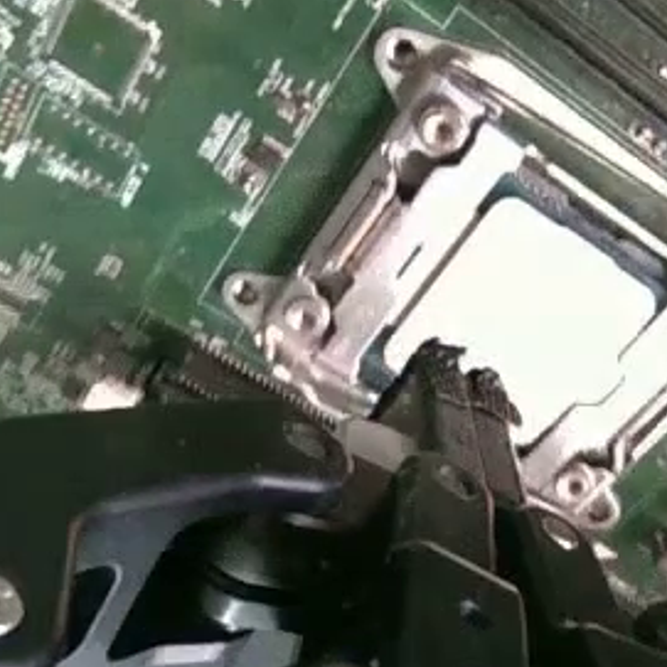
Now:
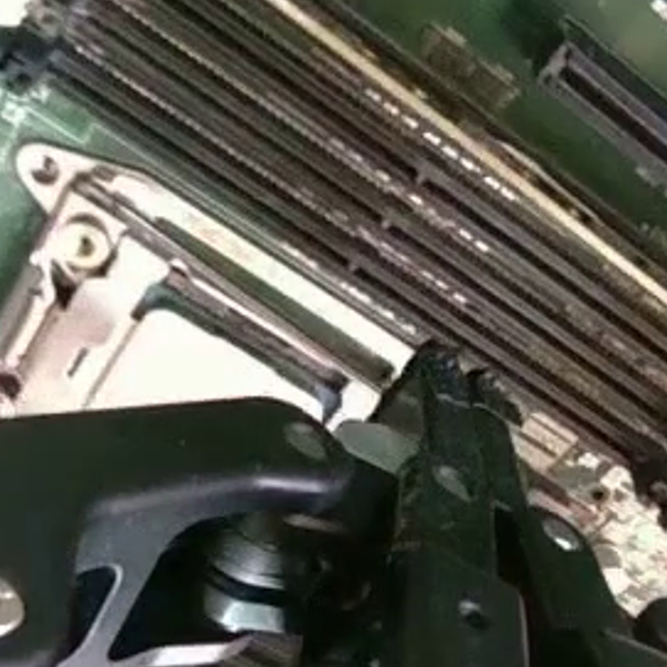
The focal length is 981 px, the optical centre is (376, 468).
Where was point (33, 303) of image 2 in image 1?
[375, 198]
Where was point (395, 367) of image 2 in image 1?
out of view
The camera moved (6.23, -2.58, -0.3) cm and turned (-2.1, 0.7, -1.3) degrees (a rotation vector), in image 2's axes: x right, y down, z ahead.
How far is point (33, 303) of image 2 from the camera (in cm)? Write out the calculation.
In image 1: (375, 198)
Lens distortion: small
Without the rotation = (375, 198) rotated by (2.1, -0.7, 1.3) degrees = (370, 159)
Shift in x = 370 − 33 = 337 px
Pixels from centre = 370 − 376 = -6 px
Depth = (focal length × move right − pixels from centre × move ahead) ÷ shift = (981 × 6.23 − (-6) × (-0.3)) ÷ 337 = (6111.63 − 1.8) ÷ 337 = 6109.83 ÷ 337 = 18.1 cm
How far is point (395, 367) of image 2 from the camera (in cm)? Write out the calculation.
In image 1: out of view, so can't triangulate
Estimated depth ≈ 18.9 cm
